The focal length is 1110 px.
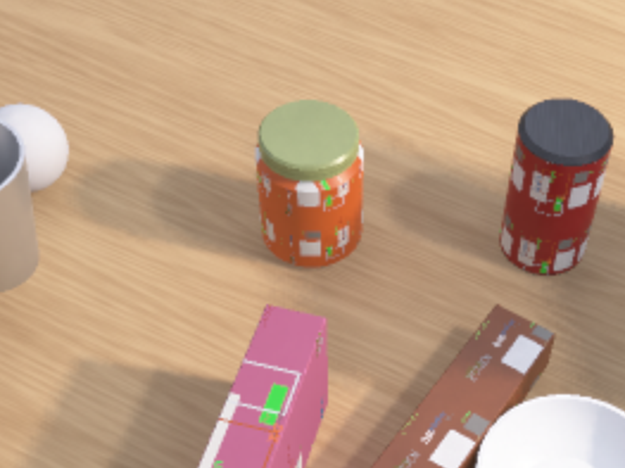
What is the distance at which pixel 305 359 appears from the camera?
666 millimetres

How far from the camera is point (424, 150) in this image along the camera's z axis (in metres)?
0.920

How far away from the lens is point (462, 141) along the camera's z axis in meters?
0.927

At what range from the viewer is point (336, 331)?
0.798m

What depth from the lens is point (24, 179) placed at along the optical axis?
778 mm

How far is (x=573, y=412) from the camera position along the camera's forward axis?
716 mm

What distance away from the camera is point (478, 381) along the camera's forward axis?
0.719 meters

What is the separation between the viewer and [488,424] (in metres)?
0.696
